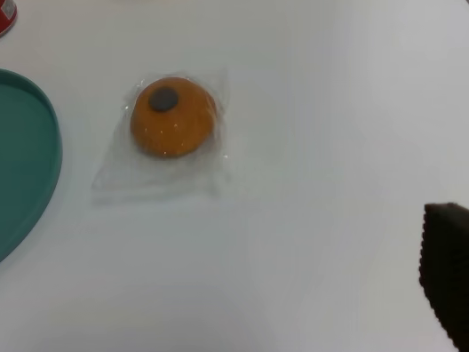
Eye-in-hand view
[request] Ignore everything else; how wide is the pastry located at <172, 120>, in cm?
[reply] around 6.5 cm
